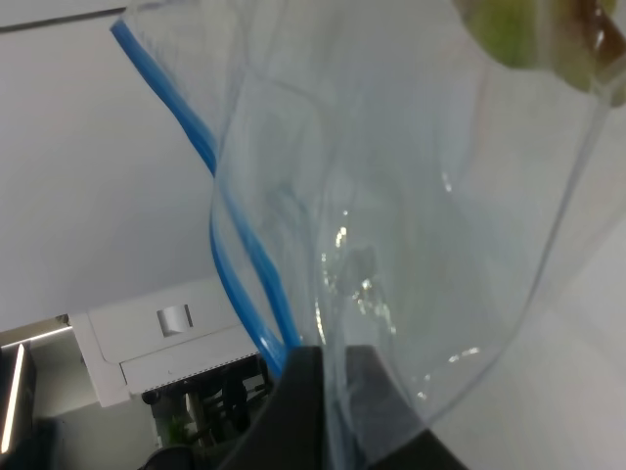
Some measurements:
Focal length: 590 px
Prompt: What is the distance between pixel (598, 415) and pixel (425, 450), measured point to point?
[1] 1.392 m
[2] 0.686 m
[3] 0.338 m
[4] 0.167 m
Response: [4]

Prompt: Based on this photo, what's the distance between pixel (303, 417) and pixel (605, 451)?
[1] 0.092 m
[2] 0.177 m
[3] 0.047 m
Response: [2]

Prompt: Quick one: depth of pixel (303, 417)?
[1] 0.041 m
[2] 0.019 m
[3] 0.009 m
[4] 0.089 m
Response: [4]

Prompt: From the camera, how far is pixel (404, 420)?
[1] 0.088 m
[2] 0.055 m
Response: [1]

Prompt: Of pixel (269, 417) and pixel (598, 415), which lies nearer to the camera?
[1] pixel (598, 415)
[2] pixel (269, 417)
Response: [2]

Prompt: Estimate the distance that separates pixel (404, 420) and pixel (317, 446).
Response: 0.014 m

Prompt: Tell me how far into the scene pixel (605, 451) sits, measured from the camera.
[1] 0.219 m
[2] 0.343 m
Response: [1]

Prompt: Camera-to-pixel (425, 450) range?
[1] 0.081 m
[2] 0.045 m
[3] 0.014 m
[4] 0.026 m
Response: [1]

